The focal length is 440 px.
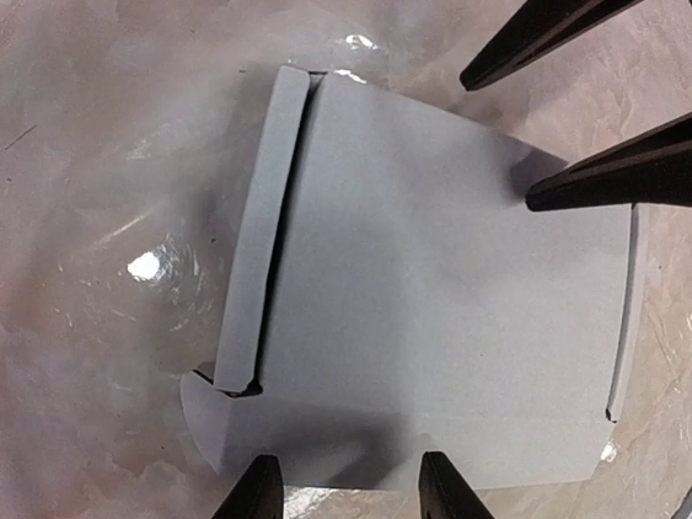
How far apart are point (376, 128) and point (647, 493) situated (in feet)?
0.741

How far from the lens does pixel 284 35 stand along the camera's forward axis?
0.416ft

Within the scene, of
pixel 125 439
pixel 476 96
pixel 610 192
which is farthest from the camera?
pixel 476 96

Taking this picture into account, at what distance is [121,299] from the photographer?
0.364 feet

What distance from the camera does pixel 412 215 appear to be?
106mm

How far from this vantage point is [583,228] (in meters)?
0.121

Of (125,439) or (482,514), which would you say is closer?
(482,514)

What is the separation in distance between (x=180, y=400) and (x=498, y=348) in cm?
9.0

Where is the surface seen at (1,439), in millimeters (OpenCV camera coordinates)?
(-107, 56, 97)

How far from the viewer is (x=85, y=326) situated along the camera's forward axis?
0.108 metres

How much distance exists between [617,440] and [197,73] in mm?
223

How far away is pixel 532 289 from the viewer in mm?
115

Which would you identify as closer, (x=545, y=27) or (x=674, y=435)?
(x=545, y=27)

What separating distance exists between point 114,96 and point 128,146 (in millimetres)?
18

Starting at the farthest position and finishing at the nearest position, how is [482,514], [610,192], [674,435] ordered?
[674,435], [610,192], [482,514]

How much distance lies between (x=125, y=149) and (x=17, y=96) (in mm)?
45

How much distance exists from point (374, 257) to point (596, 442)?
0.103 meters

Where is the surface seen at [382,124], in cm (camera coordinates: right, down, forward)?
(0.9, -3.4, 10.5)

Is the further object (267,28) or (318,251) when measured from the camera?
(267,28)

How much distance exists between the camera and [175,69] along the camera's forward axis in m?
0.117

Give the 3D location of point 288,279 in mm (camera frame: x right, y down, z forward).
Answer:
(-13, 5, 97)

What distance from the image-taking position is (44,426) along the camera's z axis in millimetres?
102

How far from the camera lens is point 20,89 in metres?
0.103
